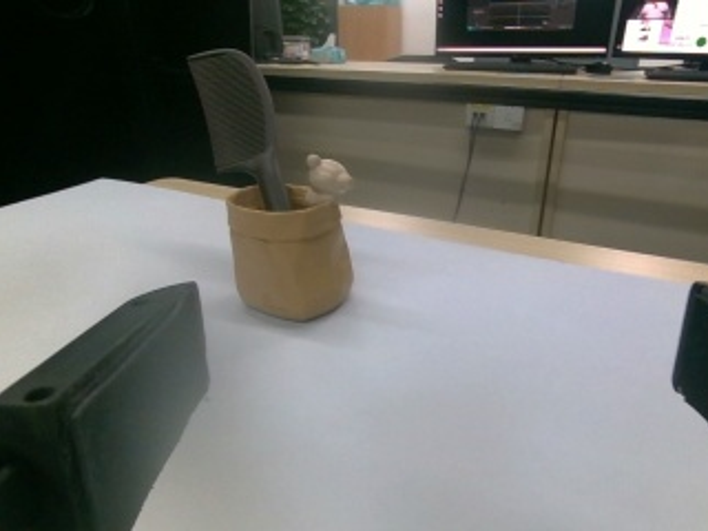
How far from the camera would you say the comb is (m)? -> 0.369
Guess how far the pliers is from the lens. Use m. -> no pliers in view
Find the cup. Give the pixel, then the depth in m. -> column 290, row 264, 0.316 metres
